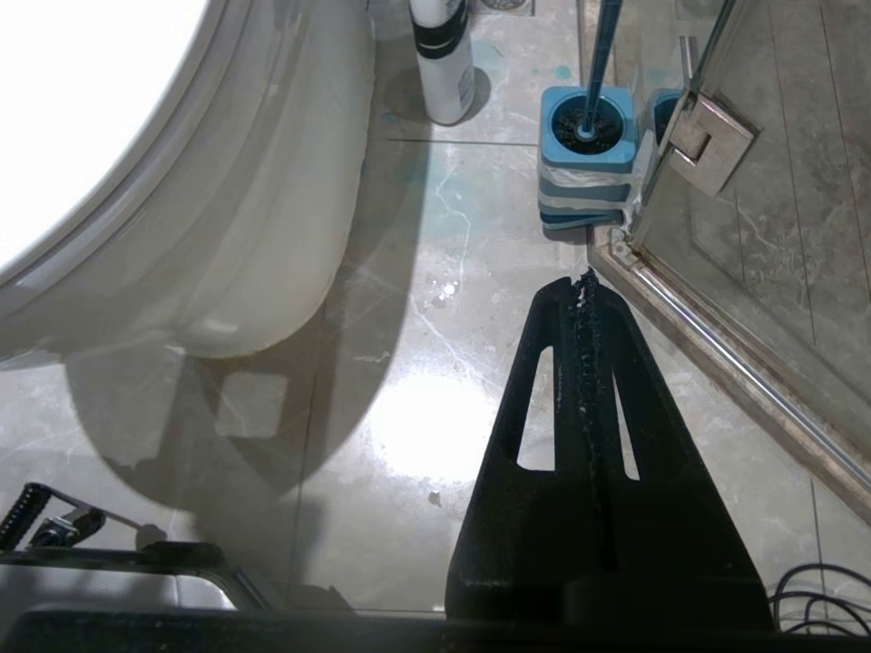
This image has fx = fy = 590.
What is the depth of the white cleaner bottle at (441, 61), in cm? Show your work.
Actual span: about 6.9 cm
Endpoints: (418, 64), (472, 58)
Apparent span = sqrt((472 - 418)^2 + (64 - 58)^2) = 54 px
Distance from the camera = focal length * actual span / apparent span = 590 * 6.9 / 54 = 75.4 cm
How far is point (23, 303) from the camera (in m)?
0.279
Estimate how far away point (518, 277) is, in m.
0.737
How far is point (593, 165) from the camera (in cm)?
61.3
